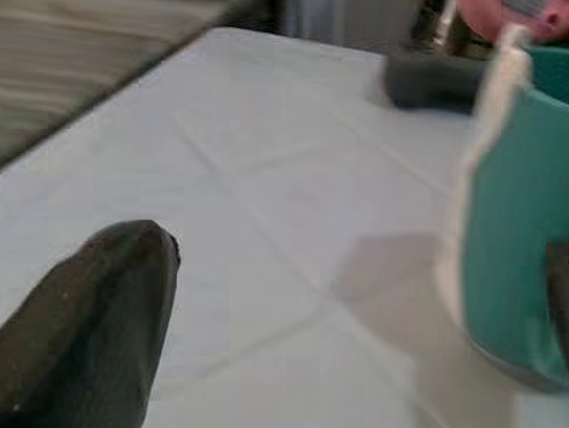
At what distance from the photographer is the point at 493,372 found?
7.62 inches

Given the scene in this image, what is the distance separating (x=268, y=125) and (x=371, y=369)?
0.20m

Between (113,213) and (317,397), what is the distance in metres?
0.13

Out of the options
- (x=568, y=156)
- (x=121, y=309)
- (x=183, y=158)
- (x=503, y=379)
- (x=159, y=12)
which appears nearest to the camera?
(x=121, y=309)

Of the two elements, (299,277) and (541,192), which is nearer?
(541,192)

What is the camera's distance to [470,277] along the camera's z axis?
191 millimetres

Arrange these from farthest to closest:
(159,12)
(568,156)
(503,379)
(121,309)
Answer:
(159,12) → (503,379) → (568,156) → (121,309)

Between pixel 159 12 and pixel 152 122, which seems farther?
pixel 159 12

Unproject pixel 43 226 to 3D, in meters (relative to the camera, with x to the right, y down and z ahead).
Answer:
(-0.098, 0.005, 0.241)

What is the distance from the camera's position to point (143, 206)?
26.3 centimetres

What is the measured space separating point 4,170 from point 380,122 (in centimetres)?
22.6

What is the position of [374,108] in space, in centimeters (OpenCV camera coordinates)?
(6.4, -7.4, 40.9)

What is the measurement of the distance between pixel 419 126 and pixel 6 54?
283 millimetres

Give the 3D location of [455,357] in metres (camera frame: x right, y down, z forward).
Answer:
(0.060, 0.051, 0.197)

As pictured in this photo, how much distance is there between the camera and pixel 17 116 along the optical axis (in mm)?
325

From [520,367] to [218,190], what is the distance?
0.16 metres

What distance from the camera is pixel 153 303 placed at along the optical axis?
0.288 ft

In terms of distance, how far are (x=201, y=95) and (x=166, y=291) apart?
31.0 centimetres

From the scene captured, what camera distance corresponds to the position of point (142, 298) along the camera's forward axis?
0.08m

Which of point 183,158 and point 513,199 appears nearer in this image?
point 513,199

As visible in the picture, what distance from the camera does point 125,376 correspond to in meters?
0.08

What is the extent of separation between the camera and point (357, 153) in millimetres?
338

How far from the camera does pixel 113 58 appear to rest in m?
0.42
